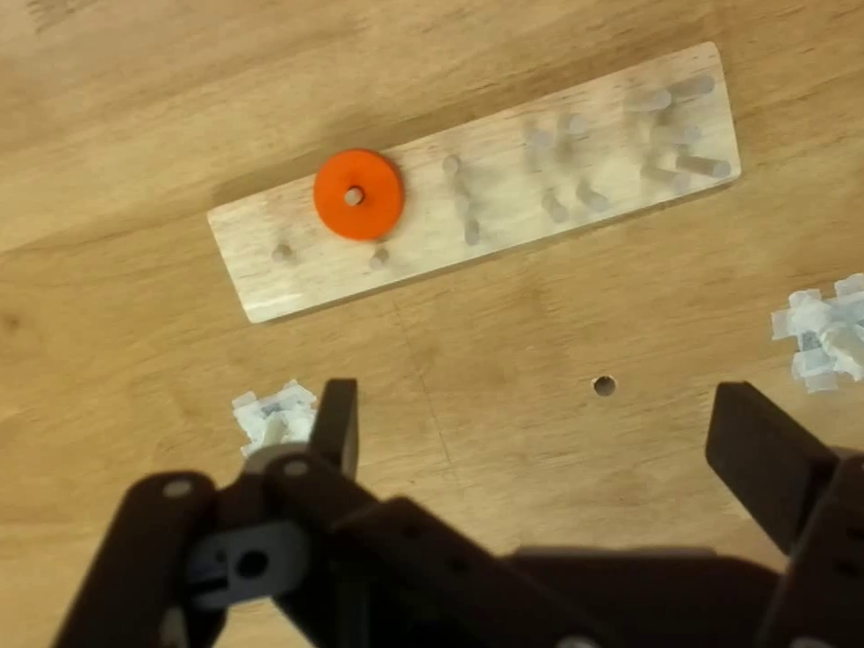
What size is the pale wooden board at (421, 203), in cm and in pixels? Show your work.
True span ≈ 21.2 cm
Edge pixels: (225, 264), (731, 109)
Span in pixels = √((731 − 225)² + (264 − 109)²) = 529 px
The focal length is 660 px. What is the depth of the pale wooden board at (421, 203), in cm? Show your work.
Distance = focal length × true span / span in pixels = 660 × 21.2 / 529 = 26.4 cm
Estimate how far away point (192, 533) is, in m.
0.098
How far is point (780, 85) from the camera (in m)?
0.263
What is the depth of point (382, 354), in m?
0.309
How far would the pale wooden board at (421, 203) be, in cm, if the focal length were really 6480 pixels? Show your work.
Distance = focal length × true span / span in pixels = 6480 × 21.2 / 529 = 259.7 cm
